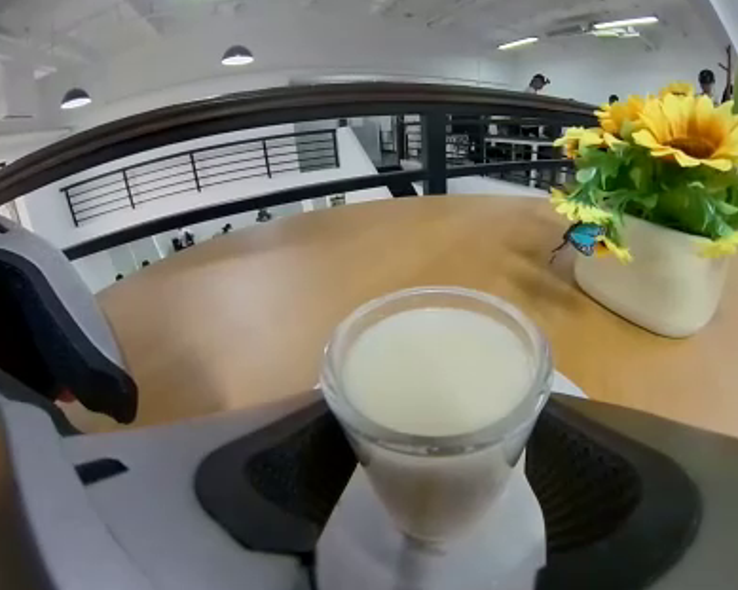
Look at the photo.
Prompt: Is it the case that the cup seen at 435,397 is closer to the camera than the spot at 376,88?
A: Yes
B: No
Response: A

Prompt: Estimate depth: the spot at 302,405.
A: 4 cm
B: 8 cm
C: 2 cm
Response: B

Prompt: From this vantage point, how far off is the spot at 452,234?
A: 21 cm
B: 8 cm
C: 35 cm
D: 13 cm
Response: C

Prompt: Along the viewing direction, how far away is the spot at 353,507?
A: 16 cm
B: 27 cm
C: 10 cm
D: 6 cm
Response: C

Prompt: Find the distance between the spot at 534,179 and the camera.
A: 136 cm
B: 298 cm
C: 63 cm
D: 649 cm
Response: B

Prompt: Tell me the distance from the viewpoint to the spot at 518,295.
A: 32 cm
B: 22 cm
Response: B

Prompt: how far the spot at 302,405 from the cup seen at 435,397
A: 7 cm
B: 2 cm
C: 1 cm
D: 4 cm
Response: D

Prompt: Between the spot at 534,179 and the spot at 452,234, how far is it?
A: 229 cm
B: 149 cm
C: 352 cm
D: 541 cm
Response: C

